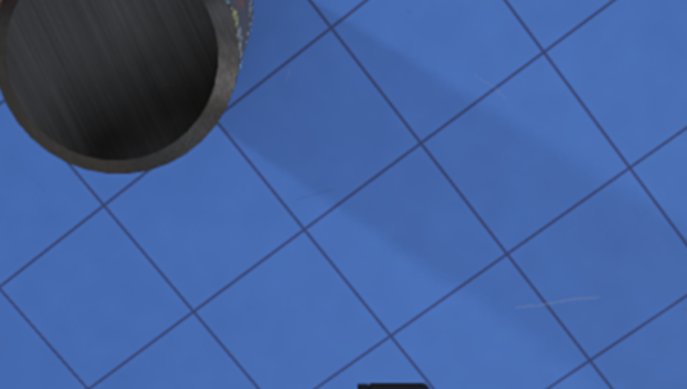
Can you tell if the can at column 122, row 45 is closer to the camera than the surface at column 664, row 356?

yes

Estimate how far from the lens the surface at column 234, row 365 is.

Somewhere near 14.5 in.

Distance of the surface at column 509, row 359 from camera < 20 in?

yes

